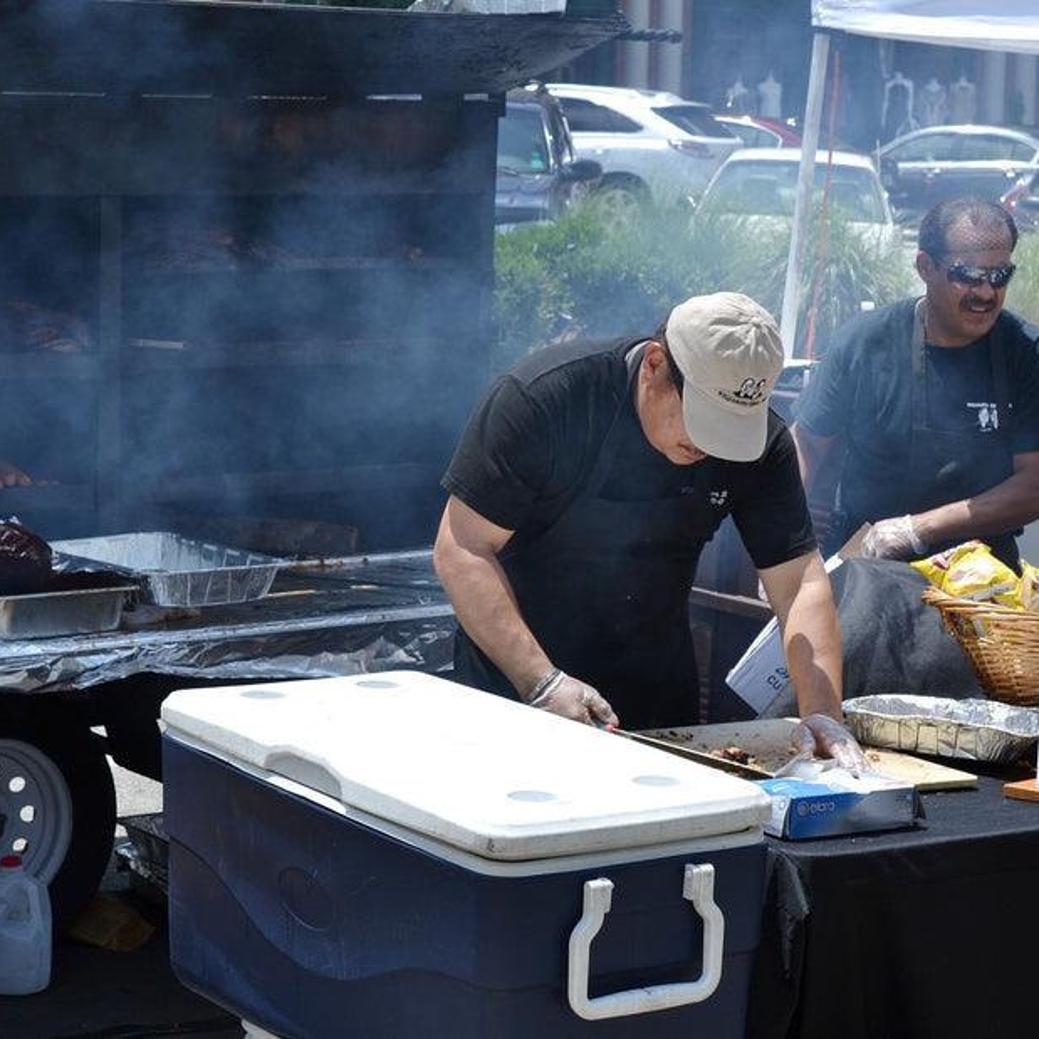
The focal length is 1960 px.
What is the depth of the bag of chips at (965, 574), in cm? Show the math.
Edges: (911, 565), (1020, 579)
Physical size ≈ 20.5 cm
Size in the image = √((1020 − 911)² + (579 − 565)²) = 110 px
Distance = focal length × physical size ÷ size in the image = 1960 × 20.5 ÷ 110 = 365.3 cm
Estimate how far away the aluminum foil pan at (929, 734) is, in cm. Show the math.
Edges: (844, 713), (1038, 737)
Physical size ≈ 33.8 cm
Size in the image = √((1038 − 844)² + (737 − 713)²) = 195 px
Distance = focal length × physical size ÷ size in the image = 1960 × 33.8 ÷ 195 = 339.7 cm
